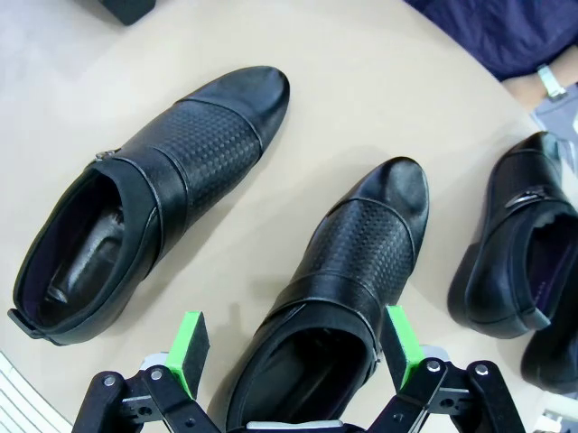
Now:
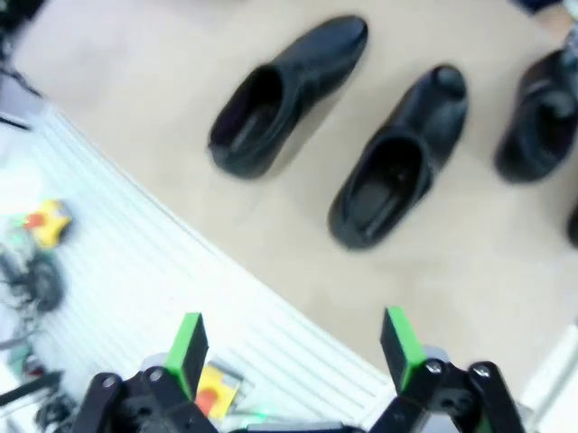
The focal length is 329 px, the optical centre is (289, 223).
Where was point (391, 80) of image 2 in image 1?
[314, 178]
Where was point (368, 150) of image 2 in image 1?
[270, 341]
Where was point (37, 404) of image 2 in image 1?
out of view
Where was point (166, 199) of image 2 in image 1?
[0, 331]
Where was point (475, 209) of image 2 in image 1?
hidden
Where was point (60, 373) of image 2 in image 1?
out of view
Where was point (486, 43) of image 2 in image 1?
[451, 122]
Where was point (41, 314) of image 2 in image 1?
out of view
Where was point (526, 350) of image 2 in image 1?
out of view
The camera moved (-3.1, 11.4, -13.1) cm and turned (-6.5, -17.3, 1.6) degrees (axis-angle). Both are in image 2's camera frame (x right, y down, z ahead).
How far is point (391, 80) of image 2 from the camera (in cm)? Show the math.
Match in image 1: (314, 178)
Lens distortion: too large to triangulate
Estimated depth: about 38.4 cm
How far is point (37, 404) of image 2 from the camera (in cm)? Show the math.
Match in image 1: out of view, so can't triangulate
Estimated depth: about 54.9 cm
